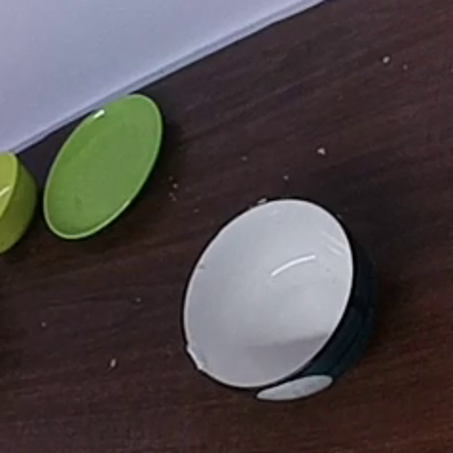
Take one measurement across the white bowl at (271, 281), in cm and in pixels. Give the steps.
Real span: about 11.1 cm
Edges: (223, 383), (312, 205)
Span in pixels = sqrt((312 - 223)^2 + (383 - 205)^2) = 199 px
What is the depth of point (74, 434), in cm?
45.9
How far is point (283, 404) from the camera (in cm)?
38.2
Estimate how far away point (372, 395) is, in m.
0.35
